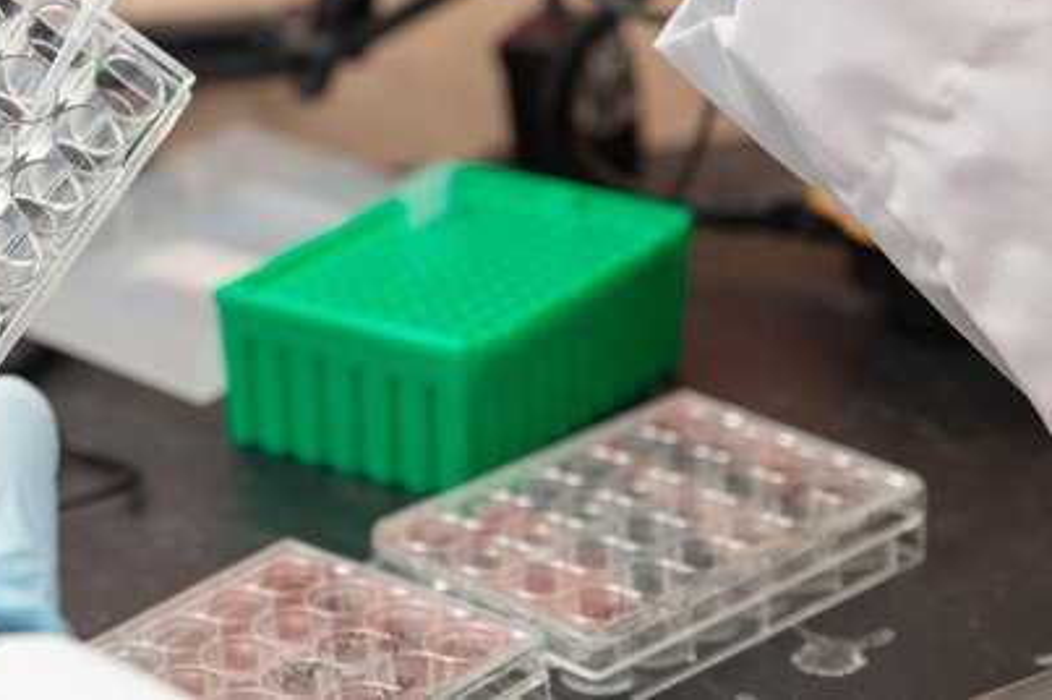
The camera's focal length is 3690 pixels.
the green plastic storage box at pixel x=452, y=327 tip-to-tip length = 0.139 metres
depth at the green plastic storage box at pixel x=452, y=327 = 1.060 metres
